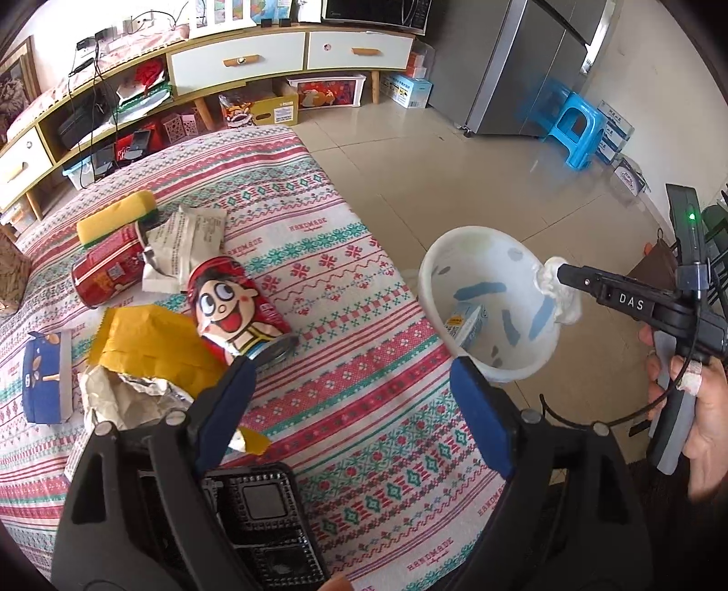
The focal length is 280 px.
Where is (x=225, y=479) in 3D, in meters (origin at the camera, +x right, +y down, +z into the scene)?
(-0.076, 0.117, 0.127)

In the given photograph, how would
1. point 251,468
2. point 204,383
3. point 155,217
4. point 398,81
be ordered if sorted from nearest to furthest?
point 251,468 → point 204,383 → point 155,217 → point 398,81

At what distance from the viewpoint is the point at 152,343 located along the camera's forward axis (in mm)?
146

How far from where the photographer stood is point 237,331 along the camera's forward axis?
0.16 meters

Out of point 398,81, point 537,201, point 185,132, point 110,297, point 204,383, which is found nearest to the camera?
point 204,383

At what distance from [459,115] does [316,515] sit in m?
1.42

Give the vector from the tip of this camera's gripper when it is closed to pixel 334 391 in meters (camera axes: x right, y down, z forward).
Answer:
(-0.012, 0.042, 0.063)

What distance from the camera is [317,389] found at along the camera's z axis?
193 mm

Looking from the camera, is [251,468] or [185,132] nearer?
[251,468]

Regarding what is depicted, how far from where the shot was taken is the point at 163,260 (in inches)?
7.72

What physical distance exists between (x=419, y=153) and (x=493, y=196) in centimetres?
31.3

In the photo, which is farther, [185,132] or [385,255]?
[185,132]

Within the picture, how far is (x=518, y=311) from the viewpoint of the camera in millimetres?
346

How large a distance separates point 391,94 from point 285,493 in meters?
1.55

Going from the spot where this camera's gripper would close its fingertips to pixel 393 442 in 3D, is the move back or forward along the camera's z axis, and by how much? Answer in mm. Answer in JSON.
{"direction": "forward", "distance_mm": 48}

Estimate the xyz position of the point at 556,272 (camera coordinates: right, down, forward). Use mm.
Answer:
(201, -14, 222)

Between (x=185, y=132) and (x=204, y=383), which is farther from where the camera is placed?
(x=185, y=132)

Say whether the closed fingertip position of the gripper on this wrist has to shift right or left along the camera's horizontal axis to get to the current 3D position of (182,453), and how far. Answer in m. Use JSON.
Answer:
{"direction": "left", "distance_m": 0.045}

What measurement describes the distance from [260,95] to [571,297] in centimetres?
118.3

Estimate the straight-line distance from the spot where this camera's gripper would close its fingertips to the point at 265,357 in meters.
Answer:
0.07

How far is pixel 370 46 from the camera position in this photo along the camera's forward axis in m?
0.81

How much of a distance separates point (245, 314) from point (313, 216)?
152 millimetres

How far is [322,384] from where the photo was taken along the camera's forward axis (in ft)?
0.64

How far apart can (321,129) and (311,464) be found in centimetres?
105.8

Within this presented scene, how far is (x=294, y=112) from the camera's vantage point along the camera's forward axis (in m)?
0.89

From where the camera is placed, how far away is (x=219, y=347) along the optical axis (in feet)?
0.52

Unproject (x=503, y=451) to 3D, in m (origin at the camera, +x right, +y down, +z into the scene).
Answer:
(0.044, 0.048, 0.062)
